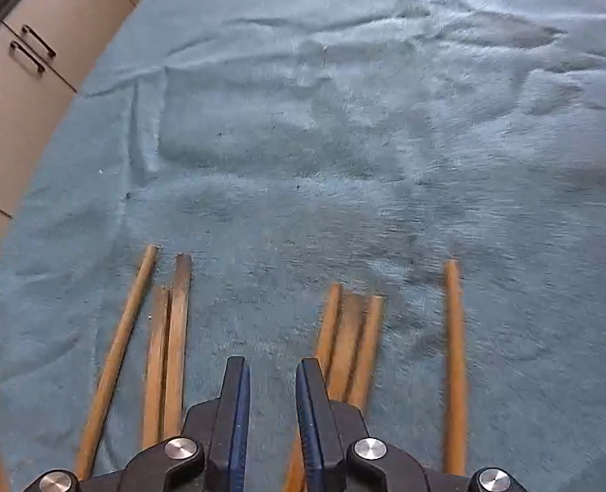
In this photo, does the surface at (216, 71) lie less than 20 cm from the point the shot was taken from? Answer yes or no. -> no
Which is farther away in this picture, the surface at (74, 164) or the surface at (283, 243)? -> It would be the surface at (74, 164).
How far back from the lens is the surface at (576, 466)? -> Approximately 11.0 cm.
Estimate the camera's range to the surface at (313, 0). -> About 26.3 cm.
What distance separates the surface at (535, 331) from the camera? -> Depth: 13.7 cm.
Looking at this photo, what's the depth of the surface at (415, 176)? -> 17.9 cm from the camera.
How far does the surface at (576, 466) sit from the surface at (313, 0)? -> Roughly 31.7 cm.
